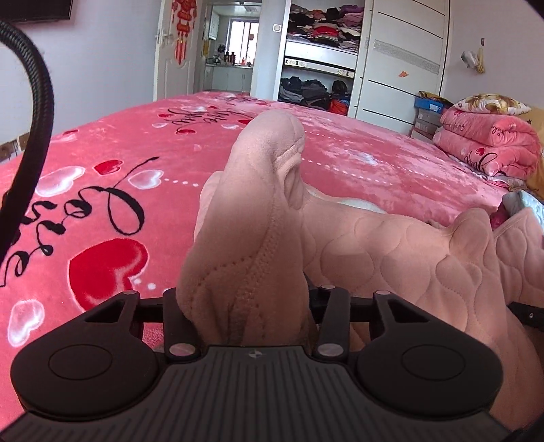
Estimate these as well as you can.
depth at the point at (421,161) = 58.0 centimeters
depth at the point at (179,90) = 227.5 centimeters
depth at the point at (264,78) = 213.6 centimeters
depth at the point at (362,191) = 33.0 centimeters
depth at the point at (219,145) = 40.6 centimeters
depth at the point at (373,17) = 154.8 centimeters
